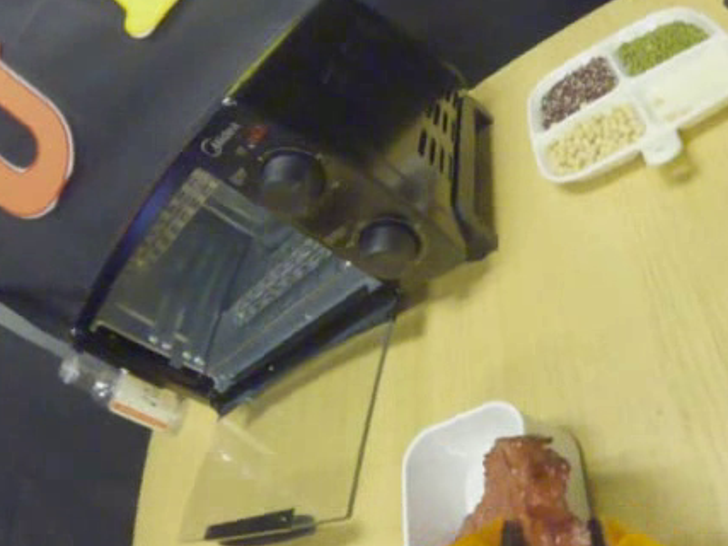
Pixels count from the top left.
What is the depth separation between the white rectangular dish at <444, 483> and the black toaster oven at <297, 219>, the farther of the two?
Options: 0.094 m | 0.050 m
0.094 m
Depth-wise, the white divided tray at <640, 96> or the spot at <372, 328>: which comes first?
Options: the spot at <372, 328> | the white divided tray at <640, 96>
the white divided tray at <640, 96>
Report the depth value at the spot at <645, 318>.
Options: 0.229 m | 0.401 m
0.229 m
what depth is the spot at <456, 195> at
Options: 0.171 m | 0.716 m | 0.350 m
0.350 m
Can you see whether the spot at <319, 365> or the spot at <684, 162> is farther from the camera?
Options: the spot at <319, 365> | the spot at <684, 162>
the spot at <319, 365>
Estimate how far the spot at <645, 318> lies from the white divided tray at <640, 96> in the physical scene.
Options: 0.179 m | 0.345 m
0.179 m
